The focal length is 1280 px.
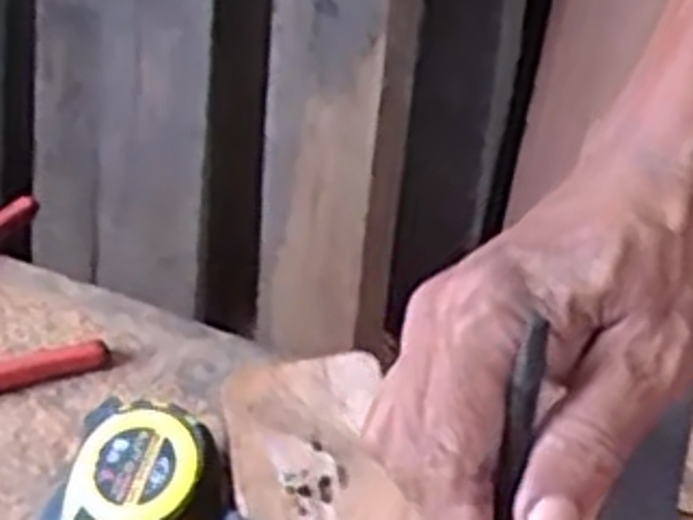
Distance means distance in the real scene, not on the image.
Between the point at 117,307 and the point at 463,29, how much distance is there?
605mm

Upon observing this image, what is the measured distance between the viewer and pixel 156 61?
3.756 feet

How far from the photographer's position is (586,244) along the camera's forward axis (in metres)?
0.366

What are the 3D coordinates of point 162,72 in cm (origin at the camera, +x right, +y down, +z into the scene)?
(-16.5, -16.9, 115.1)

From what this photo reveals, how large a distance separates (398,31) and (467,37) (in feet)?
0.261

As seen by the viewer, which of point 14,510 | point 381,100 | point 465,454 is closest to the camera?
point 465,454

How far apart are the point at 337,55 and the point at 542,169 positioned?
0.879 feet

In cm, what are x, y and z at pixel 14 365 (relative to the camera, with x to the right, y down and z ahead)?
(-15.8, 5.0, 60.5)

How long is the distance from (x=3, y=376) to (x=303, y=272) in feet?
1.948

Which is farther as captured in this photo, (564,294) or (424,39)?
(424,39)

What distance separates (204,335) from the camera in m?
0.622

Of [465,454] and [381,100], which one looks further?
[381,100]

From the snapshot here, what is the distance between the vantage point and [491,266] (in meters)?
0.369

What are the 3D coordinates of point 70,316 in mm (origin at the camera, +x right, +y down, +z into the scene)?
(-135, 27, 624)

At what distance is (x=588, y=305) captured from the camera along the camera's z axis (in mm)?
358

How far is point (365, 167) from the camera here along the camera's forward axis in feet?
3.784

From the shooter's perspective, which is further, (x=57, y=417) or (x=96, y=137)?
(x=96, y=137)

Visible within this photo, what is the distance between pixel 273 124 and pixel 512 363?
0.823m

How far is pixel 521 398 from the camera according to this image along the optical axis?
356mm

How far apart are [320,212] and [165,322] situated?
550mm

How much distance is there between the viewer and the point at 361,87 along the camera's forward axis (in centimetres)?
107.8

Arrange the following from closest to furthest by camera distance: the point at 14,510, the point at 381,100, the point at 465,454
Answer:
1. the point at 465,454
2. the point at 14,510
3. the point at 381,100

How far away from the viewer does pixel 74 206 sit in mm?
1234
